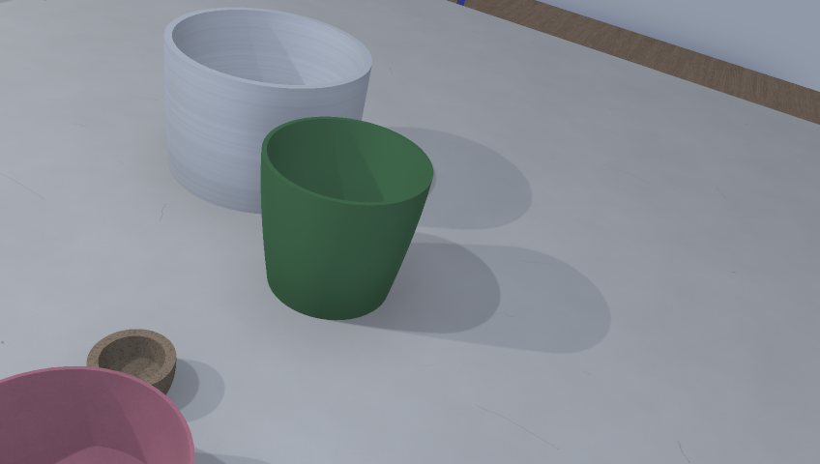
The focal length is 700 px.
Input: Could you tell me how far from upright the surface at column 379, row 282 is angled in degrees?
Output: 8 degrees
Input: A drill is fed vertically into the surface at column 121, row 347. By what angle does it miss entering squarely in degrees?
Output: 87 degrees
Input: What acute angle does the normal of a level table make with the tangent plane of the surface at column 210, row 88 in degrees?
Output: 0 degrees
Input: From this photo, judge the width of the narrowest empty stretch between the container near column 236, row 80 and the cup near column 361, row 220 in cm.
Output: 2 cm
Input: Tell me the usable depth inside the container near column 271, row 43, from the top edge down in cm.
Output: 8 cm
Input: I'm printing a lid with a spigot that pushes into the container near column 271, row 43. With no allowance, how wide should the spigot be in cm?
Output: 11 cm
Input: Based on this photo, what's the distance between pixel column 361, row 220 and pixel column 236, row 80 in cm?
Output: 12 cm
